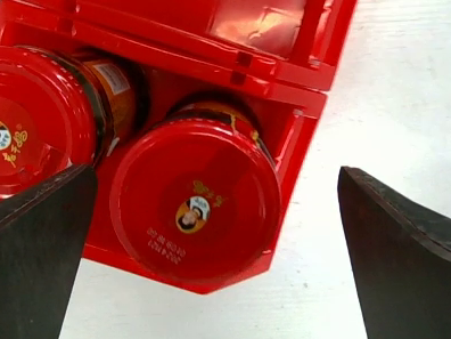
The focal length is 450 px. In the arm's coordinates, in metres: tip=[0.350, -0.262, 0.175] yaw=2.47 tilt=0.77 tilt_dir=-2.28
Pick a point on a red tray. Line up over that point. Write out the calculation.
Red tray: pixel (205, 54)
Where the gripper would land: (215, 164)
Offset right in the image: about -0.005 m
Offset up in the image: about 0.043 m
Image right, in the arm's axes = (cos(yaw), sin(yaw)) = (cos(2.47), sin(2.47)) = (-0.783, 0.622)
Image up, in the arm's axes = (-sin(yaw), cos(yaw)) = (-0.622, -0.783)
Move = offset right * image right + offset up * image up = -0.005 * (-0.783, 0.622) + 0.043 * (-0.622, -0.783) = (-0.023, -0.037) m
New position = tip + move = (0.350, -0.262) + (-0.023, -0.037) = (0.327, -0.299) m
Length of the move = sqrt((-0.023)^2 + (-0.037)^2) = 0.044 m
Lined up before moving (within 0.02 m)? 0.044 >= 0.02, so no
